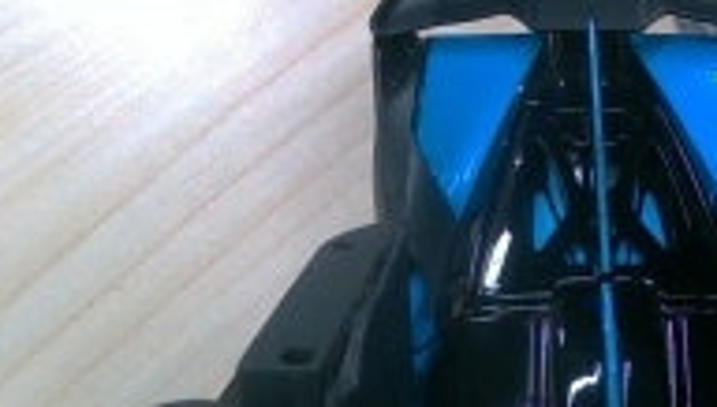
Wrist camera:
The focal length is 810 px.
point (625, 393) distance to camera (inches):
3.1
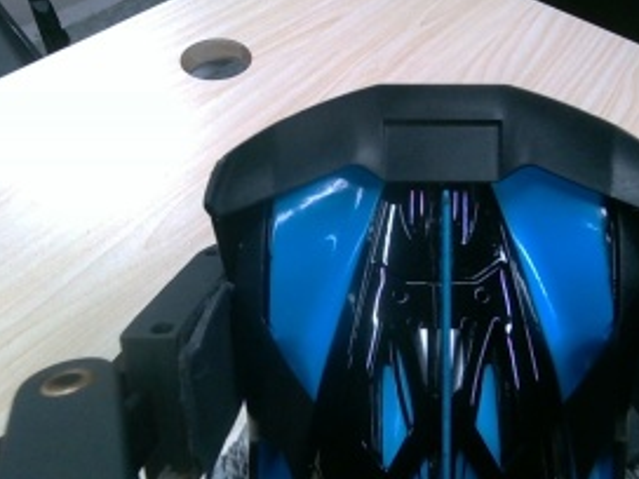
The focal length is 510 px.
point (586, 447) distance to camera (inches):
2.8
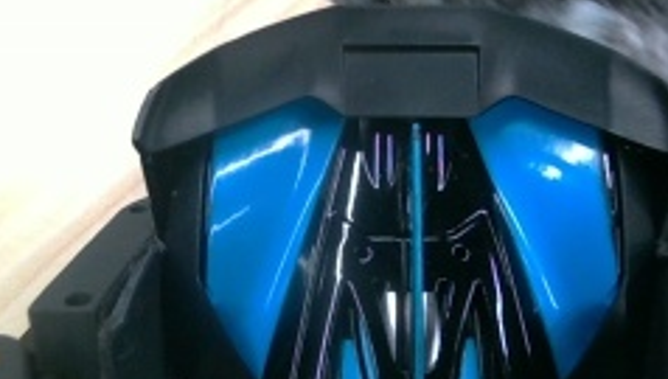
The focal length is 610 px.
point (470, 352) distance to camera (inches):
2.9
